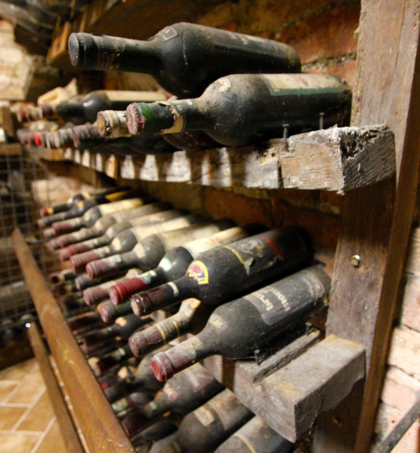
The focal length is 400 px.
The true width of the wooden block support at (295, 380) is 9.5 cm.
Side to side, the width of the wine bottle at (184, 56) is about 7.8 cm.
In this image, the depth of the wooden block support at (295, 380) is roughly 39.6 cm.
